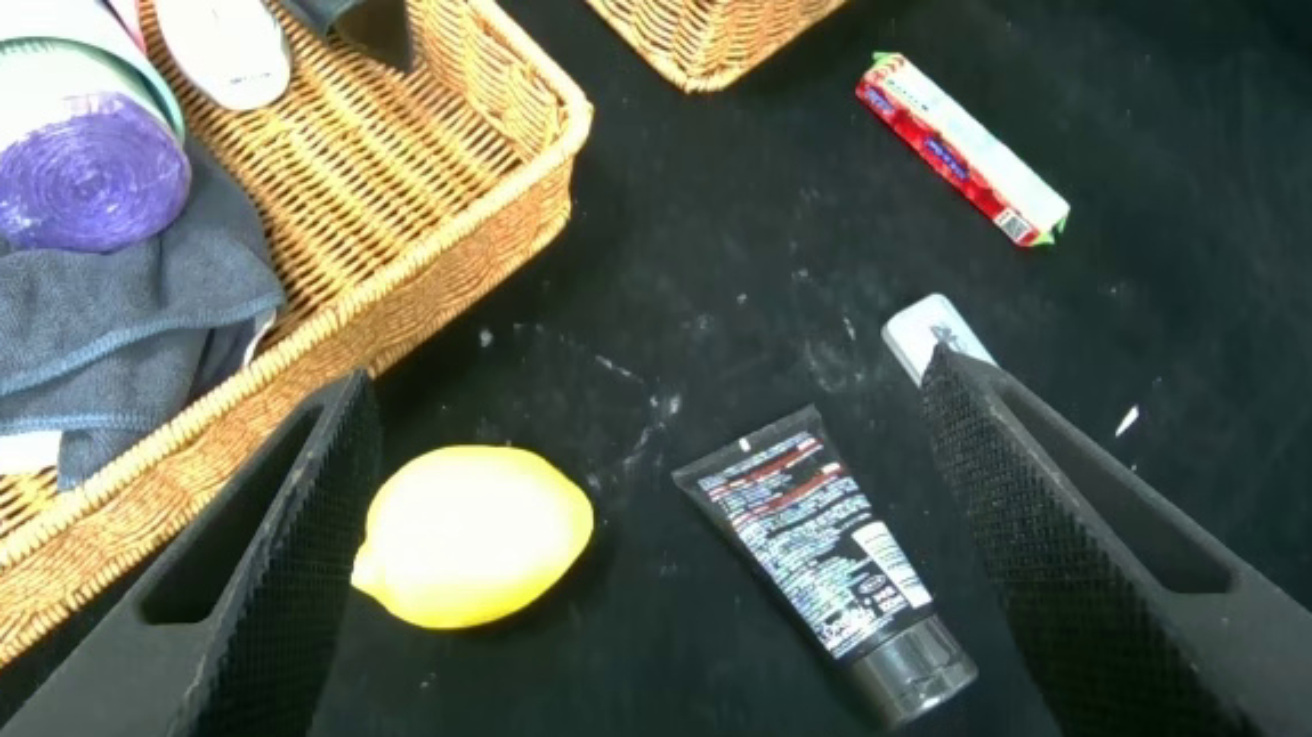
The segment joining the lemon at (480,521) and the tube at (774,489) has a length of 13.1 centimeters.
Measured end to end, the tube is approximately 12.9 centimeters.
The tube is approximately 5.1 centimeters in width.
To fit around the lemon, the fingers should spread 6.6 centimeters.
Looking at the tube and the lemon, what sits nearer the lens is the lemon.
